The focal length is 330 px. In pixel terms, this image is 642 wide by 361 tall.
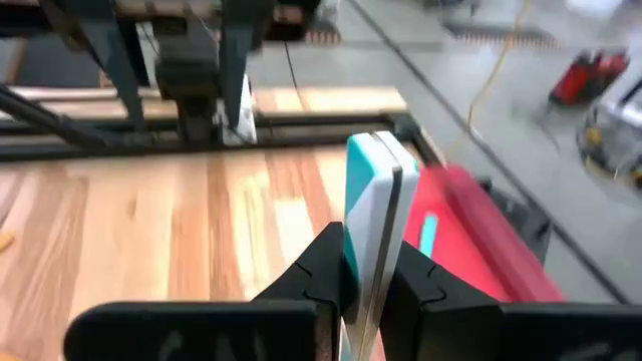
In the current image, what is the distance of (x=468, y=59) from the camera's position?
10.382 feet

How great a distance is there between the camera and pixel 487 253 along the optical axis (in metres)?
0.44

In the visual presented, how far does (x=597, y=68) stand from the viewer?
8.316 feet

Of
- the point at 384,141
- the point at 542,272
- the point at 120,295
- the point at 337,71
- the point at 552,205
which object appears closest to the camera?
the point at 384,141

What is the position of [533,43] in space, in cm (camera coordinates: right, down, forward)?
(242.2, -161.1, 374.7)

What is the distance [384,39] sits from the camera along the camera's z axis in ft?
10.33

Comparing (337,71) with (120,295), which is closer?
(120,295)

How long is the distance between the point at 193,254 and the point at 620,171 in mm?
2909

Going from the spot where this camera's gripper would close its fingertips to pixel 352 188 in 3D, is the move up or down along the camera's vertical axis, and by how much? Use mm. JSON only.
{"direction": "up", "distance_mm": 17}

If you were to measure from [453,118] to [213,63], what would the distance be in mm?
2271

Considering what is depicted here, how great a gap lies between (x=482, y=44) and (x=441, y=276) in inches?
161.24

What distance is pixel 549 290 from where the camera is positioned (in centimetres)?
36.3

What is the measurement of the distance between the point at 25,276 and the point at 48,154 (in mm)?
178

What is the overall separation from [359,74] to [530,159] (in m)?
1.36

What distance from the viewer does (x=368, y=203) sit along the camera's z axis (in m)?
0.06

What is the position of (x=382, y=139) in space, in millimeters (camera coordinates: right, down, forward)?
(12, -9, 67)

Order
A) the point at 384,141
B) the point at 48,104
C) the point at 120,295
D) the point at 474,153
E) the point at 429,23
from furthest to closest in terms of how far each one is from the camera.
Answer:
1. the point at 429,23
2. the point at 474,153
3. the point at 48,104
4. the point at 120,295
5. the point at 384,141

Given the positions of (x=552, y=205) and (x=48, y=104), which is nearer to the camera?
(x=48, y=104)

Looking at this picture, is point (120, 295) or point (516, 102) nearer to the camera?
point (120, 295)

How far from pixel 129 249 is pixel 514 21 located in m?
5.28

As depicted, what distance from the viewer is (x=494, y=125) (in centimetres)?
240.3

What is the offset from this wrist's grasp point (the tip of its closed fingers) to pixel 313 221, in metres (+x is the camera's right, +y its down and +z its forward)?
(-0.026, 0.034, 0.335)

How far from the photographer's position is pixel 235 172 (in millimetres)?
480

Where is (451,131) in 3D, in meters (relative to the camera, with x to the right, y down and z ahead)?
(0.884, -0.350, 2.256)

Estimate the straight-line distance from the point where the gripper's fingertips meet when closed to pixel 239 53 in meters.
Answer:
0.16

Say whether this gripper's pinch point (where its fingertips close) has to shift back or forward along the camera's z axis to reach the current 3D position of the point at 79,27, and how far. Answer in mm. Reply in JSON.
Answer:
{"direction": "forward", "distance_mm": 64}

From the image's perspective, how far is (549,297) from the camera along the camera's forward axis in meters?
0.36
